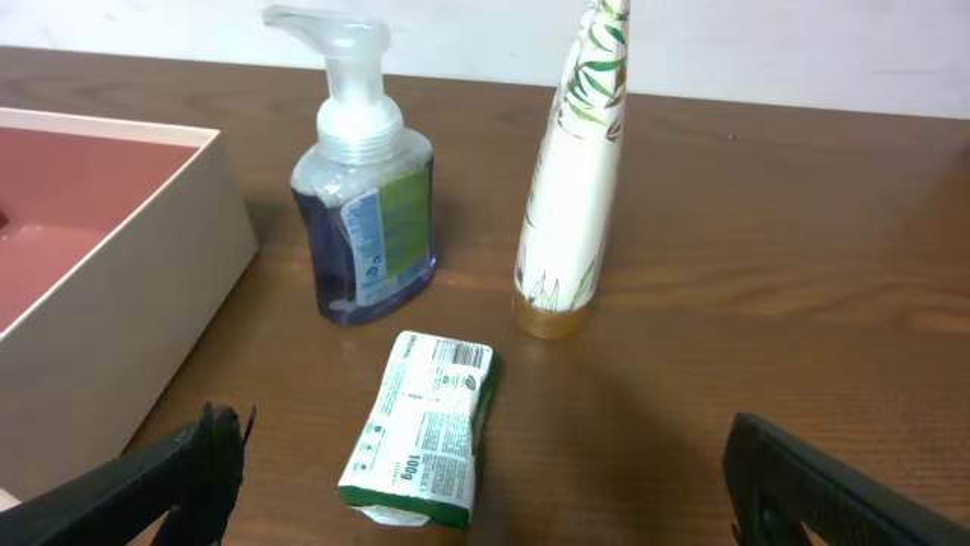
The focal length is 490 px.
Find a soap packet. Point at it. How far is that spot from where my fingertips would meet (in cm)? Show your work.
Where the fingertips would meet: at (479, 451), depth ~ 9.5 cm
Soap packet: at (405, 484), depth ~ 19.9 cm
Forward = object depth - fingertip depth = 19.9 - 9.5 = 10.4 cm
Right of the fingertips ~ -3.0 cm
Down from the fingertips ~ 5.2 cm
Total distance = sqrt(forward**2 + right**2 + down**2) = sqrt(10.4**2 + (-3.0)**2 + 5.2**2) = 12.0 cm
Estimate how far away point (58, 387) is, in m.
0.198
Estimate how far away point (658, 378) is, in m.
0.279
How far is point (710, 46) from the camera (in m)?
0.535
